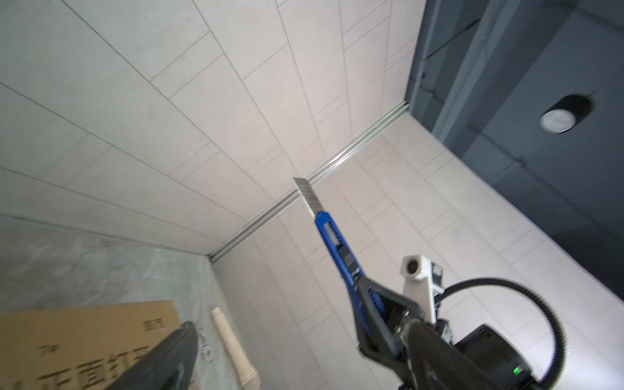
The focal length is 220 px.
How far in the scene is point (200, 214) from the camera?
68.4cm

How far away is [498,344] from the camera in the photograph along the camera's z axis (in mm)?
249

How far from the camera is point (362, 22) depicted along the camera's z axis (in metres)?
0.481

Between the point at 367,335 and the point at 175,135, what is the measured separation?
1.595ft

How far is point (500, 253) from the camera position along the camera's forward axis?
2.051 ft

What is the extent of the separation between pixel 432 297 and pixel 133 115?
549 millimetres

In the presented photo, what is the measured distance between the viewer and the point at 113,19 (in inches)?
11.49

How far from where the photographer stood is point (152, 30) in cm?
32.0

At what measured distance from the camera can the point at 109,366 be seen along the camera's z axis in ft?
0.663

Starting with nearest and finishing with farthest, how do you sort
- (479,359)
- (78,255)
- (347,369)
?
(479,359), (78,255), (347,369)

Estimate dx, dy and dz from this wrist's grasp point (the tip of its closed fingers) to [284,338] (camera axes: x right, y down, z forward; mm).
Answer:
(-58, 366, 647)

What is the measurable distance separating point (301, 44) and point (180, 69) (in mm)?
238

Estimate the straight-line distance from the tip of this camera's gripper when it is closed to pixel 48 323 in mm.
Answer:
239

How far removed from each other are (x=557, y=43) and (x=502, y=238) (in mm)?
1917

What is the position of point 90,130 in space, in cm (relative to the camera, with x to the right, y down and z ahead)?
(-35.9, -12.4, 37.0)

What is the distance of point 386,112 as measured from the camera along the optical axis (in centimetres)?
80.3

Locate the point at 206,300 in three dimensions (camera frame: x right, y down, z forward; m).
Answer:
(-0.299, 0.271, 0.681)

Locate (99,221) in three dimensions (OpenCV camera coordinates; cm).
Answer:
(-46.9, 3.0, 50.5)

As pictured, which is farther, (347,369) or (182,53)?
(347,369)

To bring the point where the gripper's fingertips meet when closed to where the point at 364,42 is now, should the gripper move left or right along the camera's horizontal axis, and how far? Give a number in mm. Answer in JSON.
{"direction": "right", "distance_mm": 151}

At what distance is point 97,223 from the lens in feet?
1.653

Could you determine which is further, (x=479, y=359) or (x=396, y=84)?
(x=396, y=84)

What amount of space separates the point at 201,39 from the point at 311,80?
0.252 m

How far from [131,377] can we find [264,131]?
55.8 cm

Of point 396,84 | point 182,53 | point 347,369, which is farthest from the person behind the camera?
point 396,84

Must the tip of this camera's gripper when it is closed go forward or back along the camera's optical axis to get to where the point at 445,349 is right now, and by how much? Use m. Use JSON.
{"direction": "back", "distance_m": 0.022}

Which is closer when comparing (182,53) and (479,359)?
(479,359)
